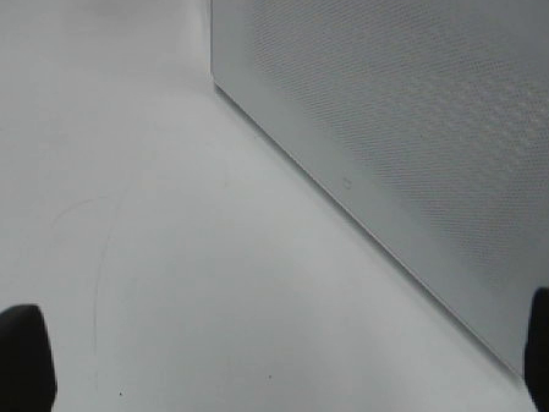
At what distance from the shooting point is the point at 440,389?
1.226ft

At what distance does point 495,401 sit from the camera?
371 mm

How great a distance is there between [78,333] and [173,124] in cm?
20.4

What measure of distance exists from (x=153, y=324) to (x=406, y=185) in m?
0.19

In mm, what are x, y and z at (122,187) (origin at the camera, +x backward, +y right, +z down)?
(-471, -117, -14)

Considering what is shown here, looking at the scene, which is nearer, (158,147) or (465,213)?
(465,213)

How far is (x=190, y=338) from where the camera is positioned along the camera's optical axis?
39.0 centimetres

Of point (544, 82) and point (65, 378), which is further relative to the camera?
point (65, 378)

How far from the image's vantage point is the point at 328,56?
0.39 meters

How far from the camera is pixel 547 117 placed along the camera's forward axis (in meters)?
0.28

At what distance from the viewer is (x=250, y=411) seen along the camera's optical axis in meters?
0.36

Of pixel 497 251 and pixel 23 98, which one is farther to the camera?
pixel 23 98

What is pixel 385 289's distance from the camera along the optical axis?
1.378ft

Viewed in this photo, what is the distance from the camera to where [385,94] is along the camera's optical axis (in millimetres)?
360

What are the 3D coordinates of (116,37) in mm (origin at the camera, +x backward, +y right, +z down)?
(-598, -154, -165)

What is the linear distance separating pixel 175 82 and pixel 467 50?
12.67 inches

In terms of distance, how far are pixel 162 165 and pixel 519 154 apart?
28.5 cm

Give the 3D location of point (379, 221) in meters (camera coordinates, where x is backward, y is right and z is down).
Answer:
(-0.431, 0.076, 0.011)

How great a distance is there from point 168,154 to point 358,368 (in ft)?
0.76

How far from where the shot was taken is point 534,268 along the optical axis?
322 millimetres

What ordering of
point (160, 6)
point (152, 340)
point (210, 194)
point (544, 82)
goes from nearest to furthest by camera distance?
1. point (544, 82)
2. point (152, 340)
3. point (210, 194)
4. point (160, 6)

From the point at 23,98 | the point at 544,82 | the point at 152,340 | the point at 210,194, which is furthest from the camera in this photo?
the point at 23,98

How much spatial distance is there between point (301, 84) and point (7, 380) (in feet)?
1.15
